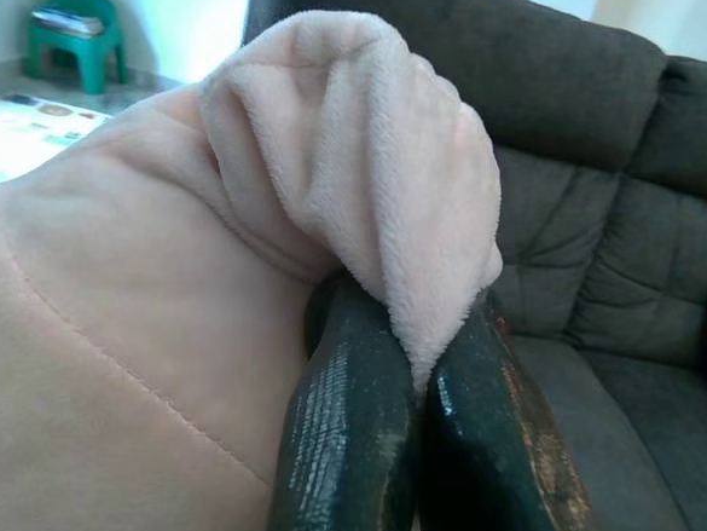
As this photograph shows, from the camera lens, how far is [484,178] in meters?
0.09

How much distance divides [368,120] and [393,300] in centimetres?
3.0

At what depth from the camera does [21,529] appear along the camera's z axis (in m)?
0.07

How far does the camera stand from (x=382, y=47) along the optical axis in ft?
0.27

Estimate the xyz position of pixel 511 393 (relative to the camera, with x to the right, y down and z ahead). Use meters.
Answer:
(0.019, 0.015, 0.058)

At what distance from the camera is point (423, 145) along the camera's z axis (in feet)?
0.26

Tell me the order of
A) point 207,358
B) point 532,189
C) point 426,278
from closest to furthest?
1. point 426,278
2. point 207,358
3. point 532,189

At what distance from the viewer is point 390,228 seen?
0.07m

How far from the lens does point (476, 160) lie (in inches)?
3.46

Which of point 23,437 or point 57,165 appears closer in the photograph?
point 23,437

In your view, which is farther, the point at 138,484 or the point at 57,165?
the point at 57,165

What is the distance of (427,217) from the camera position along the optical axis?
0.234ft

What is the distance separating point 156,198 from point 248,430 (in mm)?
50

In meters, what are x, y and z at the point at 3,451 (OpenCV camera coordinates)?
(-0.054, 0.029, 0.077)

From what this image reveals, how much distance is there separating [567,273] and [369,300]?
890mm

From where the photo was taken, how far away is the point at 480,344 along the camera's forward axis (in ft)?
0.21

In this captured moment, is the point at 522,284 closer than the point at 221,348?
No

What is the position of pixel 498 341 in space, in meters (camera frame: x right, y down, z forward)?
(0.019, 0.010, 0.065)

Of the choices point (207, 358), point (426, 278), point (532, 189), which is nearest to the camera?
point (426, 278)

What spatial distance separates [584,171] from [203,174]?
0.88 meters

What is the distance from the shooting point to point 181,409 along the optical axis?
8.5cm

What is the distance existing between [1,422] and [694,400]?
39.48 inches

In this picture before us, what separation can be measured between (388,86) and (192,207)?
0.161ft
